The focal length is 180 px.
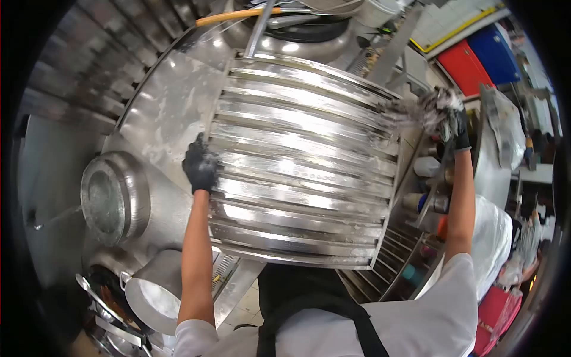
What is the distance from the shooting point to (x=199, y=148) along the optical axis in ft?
1.499

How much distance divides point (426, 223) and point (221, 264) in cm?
119.2

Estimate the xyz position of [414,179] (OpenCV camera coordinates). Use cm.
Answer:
(102.1, -4.0, 124.2)

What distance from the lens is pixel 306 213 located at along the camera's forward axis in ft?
1.785

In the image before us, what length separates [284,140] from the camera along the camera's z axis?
51.5 cm

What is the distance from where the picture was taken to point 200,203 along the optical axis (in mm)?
412

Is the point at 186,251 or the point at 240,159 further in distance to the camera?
the point at 240,159

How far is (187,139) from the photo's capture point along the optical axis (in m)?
0.505

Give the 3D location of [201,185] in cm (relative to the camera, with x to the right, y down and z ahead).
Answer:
(-22.6, 0.4, 43.2)

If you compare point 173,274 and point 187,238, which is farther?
point 173,274

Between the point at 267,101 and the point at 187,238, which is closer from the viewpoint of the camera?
the point at 187,238

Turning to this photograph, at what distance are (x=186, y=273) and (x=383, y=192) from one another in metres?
0.595

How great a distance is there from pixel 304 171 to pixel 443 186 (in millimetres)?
1042

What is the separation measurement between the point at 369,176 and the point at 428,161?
968 millimetres

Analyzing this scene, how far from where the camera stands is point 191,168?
1.480 feet

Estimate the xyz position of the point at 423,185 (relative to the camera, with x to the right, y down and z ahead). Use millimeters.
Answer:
(1082, 14, 1178)

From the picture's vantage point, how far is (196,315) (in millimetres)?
226

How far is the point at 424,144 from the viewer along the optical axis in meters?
1.280

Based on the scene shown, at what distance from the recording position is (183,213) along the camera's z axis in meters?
0.587

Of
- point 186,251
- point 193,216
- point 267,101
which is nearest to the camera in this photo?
point 186,251

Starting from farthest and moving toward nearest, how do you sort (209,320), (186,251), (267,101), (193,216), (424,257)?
(424,257), (267,101), (193,216), (186,251), (209,320)

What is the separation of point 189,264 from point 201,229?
0.091 m

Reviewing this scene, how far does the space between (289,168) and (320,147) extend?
112 millimetres
